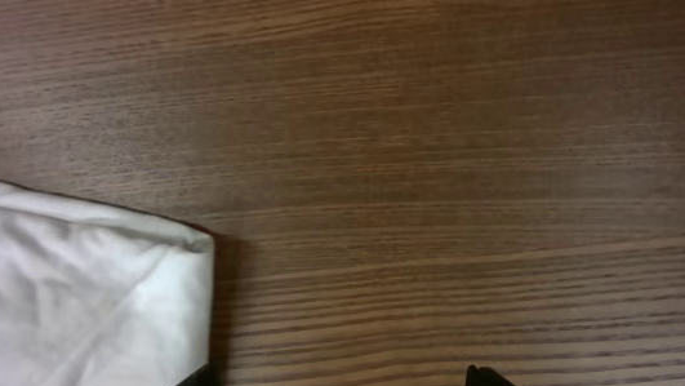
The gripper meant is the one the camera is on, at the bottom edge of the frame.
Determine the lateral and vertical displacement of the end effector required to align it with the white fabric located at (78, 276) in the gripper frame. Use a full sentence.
The alignment correction needed for the white fabric located at (78, 276) in the gripper's own frame is 15.1 centimeters left and 4.6 centimeters down.

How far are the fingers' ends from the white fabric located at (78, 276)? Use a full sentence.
From the fingertips, the distance to the white fabric located at (78, 276) comes to 20.0 centimeters.

